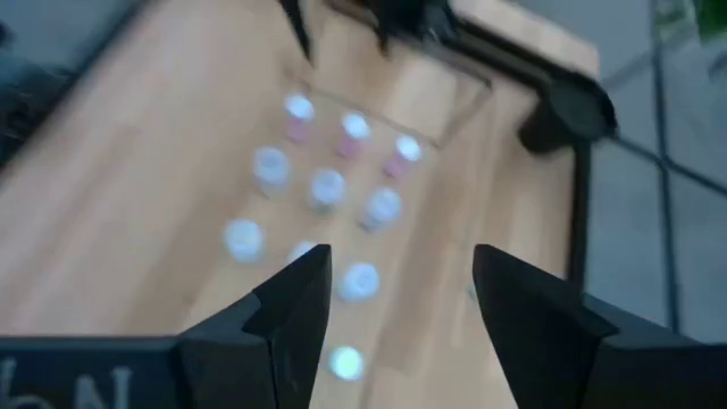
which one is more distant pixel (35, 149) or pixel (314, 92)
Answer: Pixel (314, 92)
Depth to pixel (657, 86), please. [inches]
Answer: 92.3 inches
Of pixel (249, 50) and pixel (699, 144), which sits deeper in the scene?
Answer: Pixel (699, 144)
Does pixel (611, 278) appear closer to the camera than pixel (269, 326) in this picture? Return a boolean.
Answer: False
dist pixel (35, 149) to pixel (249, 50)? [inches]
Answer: 11.8 inches
